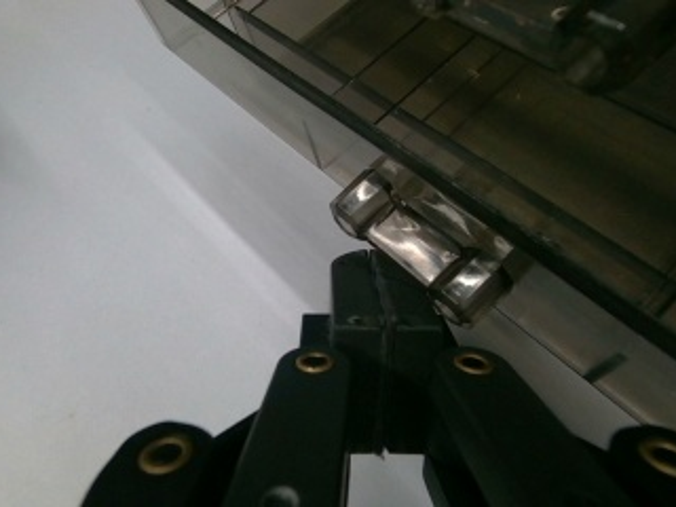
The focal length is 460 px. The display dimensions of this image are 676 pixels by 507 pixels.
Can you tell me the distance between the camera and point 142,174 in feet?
0.586

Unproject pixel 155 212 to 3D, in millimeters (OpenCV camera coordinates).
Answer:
(-68, -15, 168)

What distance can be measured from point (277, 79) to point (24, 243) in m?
0.147

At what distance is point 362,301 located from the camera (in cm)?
8.3

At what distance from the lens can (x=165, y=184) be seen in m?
0.173

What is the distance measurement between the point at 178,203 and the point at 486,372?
0.438 feet

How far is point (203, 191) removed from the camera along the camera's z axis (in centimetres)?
16.8

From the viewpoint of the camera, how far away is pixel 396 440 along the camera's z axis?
3.04 inches

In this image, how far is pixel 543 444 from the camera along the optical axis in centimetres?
5.4

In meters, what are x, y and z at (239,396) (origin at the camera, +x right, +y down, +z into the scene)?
(-0.028, 0.041, 0.132)

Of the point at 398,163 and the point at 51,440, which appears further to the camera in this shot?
the point at 51,440

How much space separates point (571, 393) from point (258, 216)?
0.106 metres

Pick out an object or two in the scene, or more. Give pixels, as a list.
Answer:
- clear drawer handle (417,248)

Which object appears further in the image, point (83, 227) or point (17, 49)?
point (17, 49)

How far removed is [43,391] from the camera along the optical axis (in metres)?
0.146

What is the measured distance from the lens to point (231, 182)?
0.548 feet

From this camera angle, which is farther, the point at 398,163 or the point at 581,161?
the point at 581,161

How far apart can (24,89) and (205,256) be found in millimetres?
152
